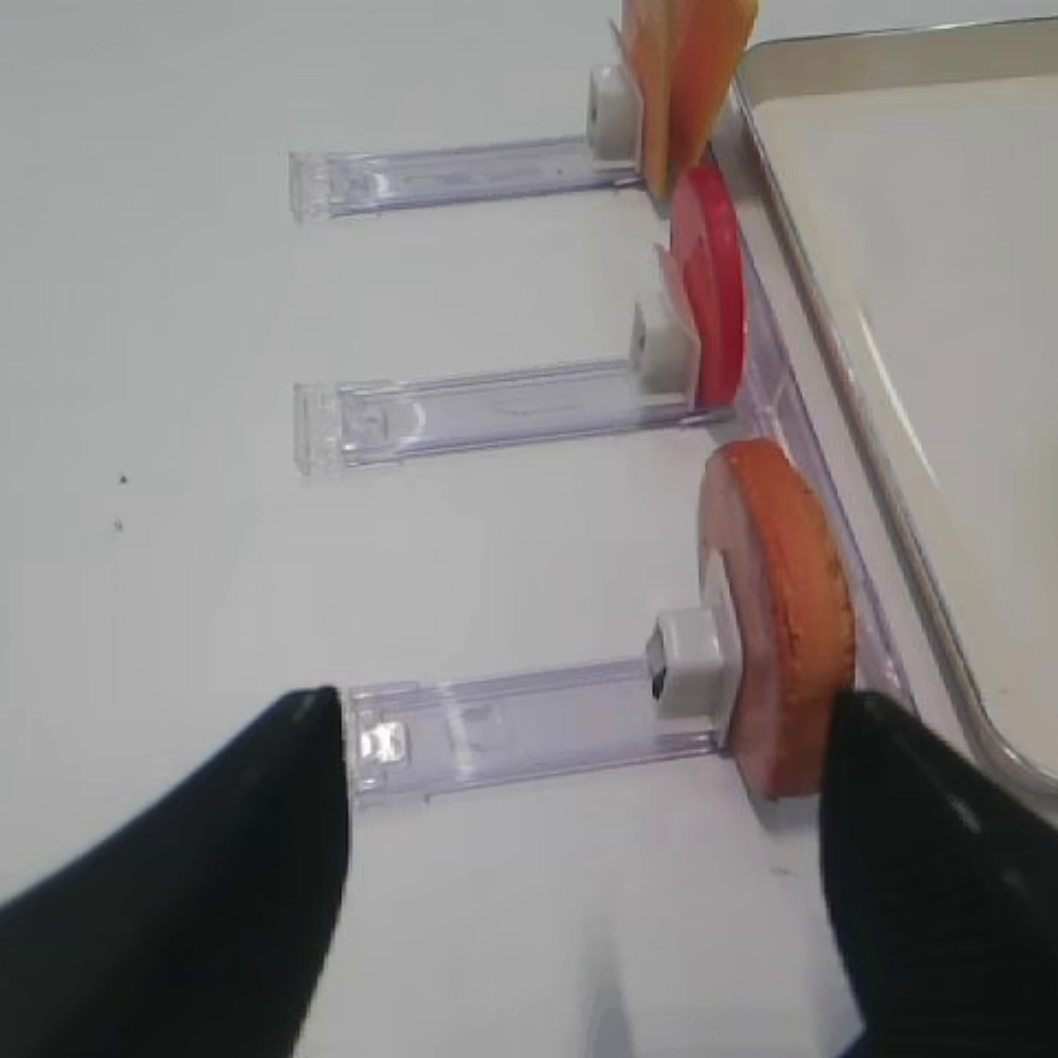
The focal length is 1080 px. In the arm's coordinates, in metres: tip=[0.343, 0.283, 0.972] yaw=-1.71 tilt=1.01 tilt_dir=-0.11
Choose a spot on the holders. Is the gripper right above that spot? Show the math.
Holders: at (510, 728)
Spot straight below the gripper: (604, 1043)
Error right in the picture ≈ -0.027 m
Error up in the picture ≈ 0.086 m
Picture right, in the arm's axes = (cos(yaw), sin(yaw)) = (cos(-1.71), sin(-1.71)) = (-0.139, -0.990)
Picture up, in the arm's axes = (-sin(yaw), cos(yaw)) = (0.990, -0.139)
Move = error right × picture right + error up × picture up = -0.027 × (-0.139, -0.990) + 0.086 × (0.990, -0.139) = (0.089, 0.015) m
Target = tip + move = (0.343, 0.283) + (0.089, 0.015) = (0.432, 0.298) m
Distance to move = √(0.089² + 0.015²) = 0.090 m
Lined up (within 0.02 m)? 0.090 ≥ 0.02, so no
